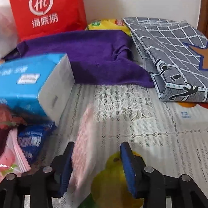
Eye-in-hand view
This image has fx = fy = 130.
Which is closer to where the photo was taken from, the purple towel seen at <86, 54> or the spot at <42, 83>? The spot at <42, 83> is nearer.
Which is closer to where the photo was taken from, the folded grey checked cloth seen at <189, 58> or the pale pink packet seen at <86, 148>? The pale pink packet is nearer.
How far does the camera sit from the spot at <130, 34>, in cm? It's 32.4 cm away.
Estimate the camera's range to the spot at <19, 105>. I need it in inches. 4.4 in.
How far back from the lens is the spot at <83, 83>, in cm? Looks like 19.5 cm.
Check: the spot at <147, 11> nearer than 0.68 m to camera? Yes.
